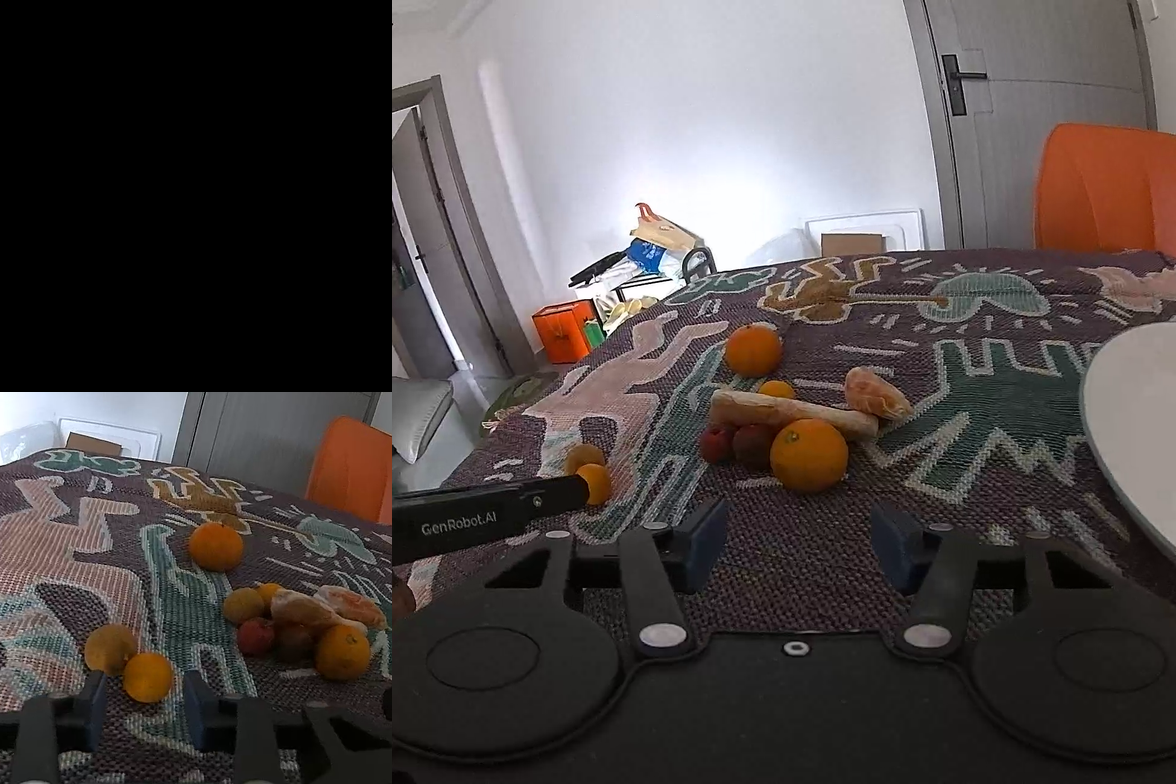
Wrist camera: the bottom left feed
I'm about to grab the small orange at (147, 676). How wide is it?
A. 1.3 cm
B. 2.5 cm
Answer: B
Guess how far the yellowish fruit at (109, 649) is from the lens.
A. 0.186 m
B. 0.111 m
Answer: A
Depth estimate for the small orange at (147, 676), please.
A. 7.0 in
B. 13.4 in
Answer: A
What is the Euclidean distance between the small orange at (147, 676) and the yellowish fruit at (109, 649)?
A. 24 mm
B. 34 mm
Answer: A
